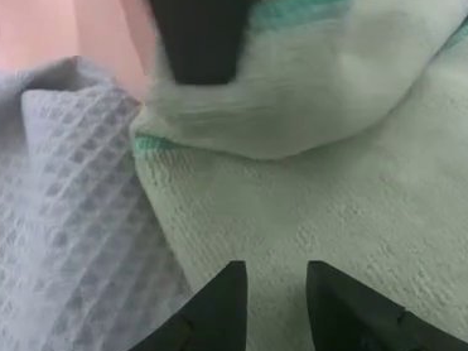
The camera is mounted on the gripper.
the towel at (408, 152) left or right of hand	Right
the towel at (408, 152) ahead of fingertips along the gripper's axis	0.051 m
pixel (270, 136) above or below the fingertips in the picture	Above
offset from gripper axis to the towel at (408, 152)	0.052 m right / 0.021 m up
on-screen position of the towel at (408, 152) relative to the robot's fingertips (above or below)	Above
